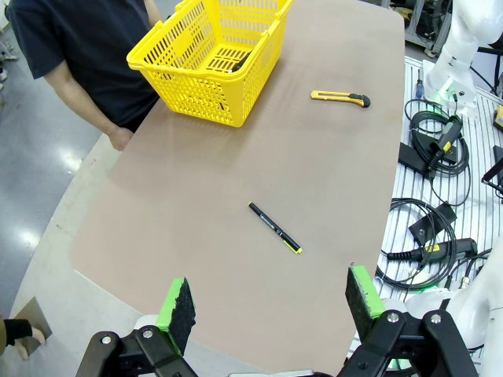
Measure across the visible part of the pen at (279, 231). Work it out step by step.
Real size ≈ 13.2 cm
Edge pixels: (250, 202), (300, 252)
Size in pixels = √((300 - 250)² + (252 - 202)²) = 71 px
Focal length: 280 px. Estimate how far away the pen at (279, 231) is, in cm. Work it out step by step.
Depth = focal length × real size / size in pixels = 280 × 13.2 / 71 = 52.1 cm
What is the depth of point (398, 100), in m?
0.63
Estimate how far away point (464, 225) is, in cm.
61.9
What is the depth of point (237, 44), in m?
0.73
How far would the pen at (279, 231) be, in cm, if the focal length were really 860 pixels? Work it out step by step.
Depth = focal length × real size / size in pixels = 860 × 13.2 / 71 = 159.9 cm
